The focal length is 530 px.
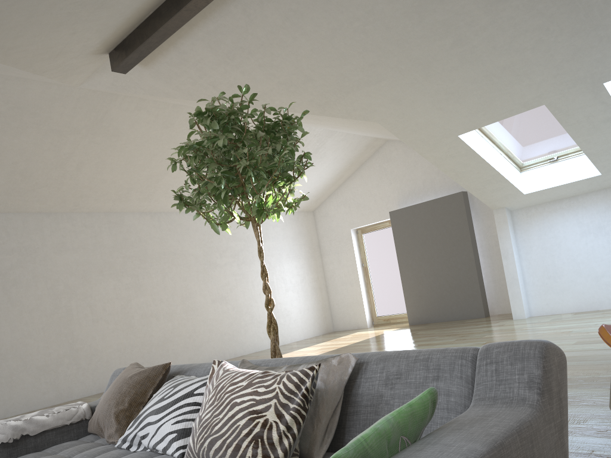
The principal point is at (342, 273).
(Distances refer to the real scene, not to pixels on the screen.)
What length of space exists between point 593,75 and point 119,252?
23.2 feet

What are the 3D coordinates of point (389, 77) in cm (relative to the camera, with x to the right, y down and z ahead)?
(49, -200, 543)

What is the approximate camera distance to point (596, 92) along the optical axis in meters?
5.39

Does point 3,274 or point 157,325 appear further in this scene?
point 157,325

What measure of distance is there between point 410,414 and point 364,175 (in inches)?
397

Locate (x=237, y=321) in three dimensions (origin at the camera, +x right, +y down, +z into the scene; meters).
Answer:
(-1.98, 0.93, 10.04)

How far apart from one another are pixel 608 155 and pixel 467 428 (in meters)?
6.29

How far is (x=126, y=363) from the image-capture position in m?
8.33

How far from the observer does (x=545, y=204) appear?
25.7ft

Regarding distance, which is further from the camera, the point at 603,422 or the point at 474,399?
the point at 603,422

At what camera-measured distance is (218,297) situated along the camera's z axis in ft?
32.1

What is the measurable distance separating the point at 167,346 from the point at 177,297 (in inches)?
33.4

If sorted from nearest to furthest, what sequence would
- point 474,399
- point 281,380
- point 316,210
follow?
point 474,399, point 281,380, point 316,210

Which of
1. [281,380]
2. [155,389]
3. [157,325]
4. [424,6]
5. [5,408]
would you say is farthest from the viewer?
[157,325]

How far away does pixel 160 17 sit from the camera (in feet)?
15.4

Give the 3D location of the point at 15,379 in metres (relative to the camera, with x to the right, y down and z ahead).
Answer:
(-4.43, 1.44, 7.17)

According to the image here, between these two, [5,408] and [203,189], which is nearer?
[203,189]

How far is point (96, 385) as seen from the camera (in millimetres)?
7939

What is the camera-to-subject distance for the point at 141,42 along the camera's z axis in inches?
194

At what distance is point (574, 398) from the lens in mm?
3286

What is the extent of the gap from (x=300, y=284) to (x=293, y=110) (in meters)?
5.73

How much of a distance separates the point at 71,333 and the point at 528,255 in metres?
6.92

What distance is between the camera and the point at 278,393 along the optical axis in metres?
1.58
